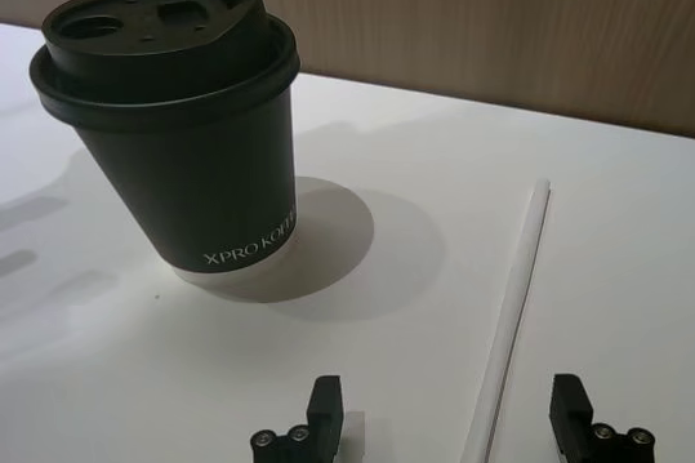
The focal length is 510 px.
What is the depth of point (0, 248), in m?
0.249
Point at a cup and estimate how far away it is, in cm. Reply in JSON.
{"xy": [170, 72], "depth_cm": 15.7}
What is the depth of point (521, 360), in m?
0.215
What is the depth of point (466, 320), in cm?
22.9
